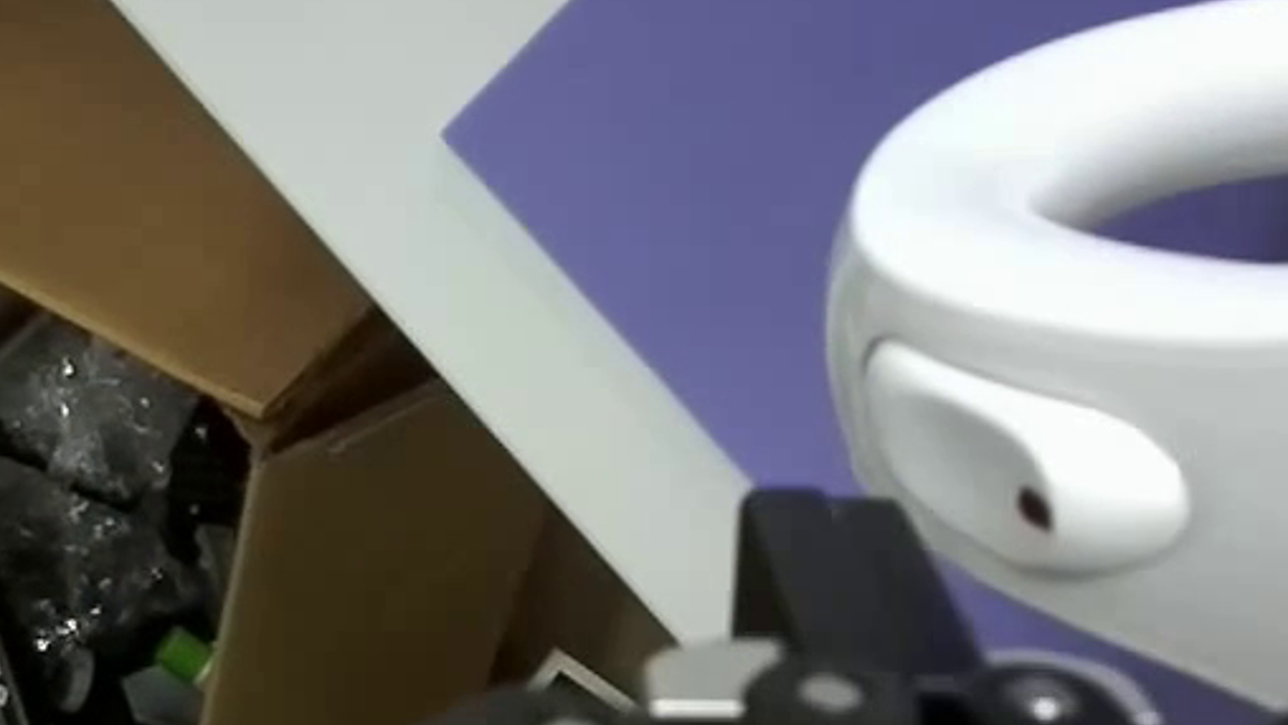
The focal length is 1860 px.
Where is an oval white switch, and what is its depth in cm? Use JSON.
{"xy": [1023, 467], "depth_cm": 17.2}
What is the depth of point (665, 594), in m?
0.421
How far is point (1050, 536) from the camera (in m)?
0.172
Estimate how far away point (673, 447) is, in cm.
40.2
